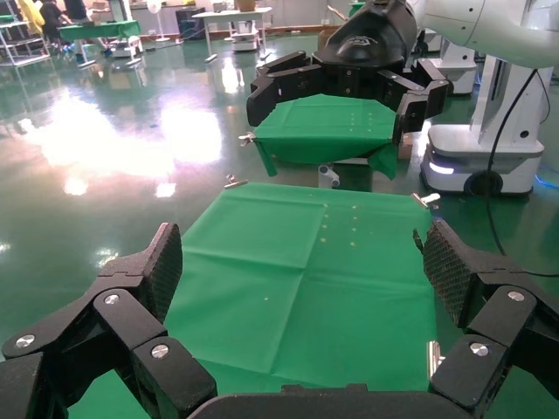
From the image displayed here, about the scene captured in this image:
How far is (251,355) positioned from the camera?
66.9 centimetres

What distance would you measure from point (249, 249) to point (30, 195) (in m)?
1.927

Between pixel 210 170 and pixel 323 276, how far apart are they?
1.747 m

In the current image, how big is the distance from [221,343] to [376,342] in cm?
28.4

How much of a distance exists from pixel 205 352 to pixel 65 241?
1495 millimetres

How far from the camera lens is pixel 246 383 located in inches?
24.56

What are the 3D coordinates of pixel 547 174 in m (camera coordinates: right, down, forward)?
(1.448, -0.191, 2.046)

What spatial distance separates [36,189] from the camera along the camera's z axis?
7.534 feet

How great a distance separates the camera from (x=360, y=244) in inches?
36.90

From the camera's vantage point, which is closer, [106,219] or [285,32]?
[106,219]

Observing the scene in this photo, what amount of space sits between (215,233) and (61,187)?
179.2cm

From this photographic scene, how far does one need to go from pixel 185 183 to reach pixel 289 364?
1.815 m

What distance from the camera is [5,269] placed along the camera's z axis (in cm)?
167.6

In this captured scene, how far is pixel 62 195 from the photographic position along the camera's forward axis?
7.278 ft

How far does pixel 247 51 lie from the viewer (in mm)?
5670

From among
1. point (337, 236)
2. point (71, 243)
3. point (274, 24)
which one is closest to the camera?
point (337, 236)

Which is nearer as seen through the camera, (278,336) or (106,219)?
(278,336)

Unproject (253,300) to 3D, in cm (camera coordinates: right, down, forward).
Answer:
(-5.3, 18.8, 78.1)

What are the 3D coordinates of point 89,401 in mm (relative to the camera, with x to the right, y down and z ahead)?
(-306, 311, 602)

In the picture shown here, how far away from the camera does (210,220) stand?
1.025m

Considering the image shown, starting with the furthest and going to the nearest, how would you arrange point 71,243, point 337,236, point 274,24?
point 274,24
point 71,243
point 337,236

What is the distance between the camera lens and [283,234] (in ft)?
3.181

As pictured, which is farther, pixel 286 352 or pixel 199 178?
pixel 199 178
